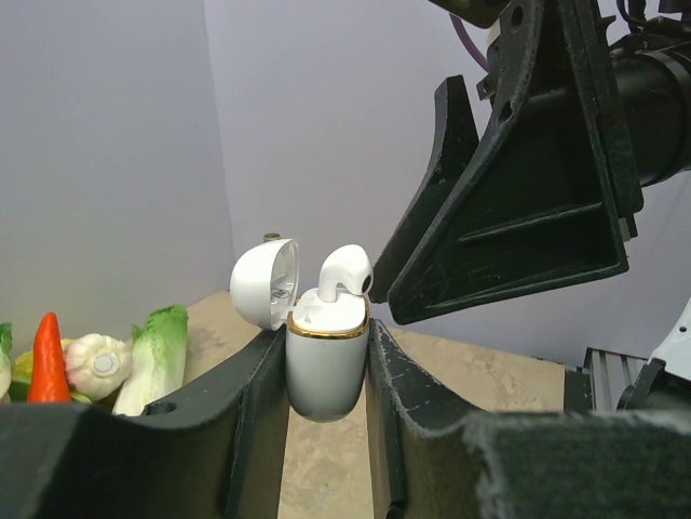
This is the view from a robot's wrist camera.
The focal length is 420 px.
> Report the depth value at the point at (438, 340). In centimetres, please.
73.1 centimetres
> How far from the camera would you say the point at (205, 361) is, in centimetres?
67.4 centimetres
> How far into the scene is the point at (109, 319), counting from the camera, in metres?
0.703 metres
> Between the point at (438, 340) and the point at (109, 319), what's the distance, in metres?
0.561 metres
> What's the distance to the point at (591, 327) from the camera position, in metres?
0.670 metres
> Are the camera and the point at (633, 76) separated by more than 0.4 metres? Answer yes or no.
No
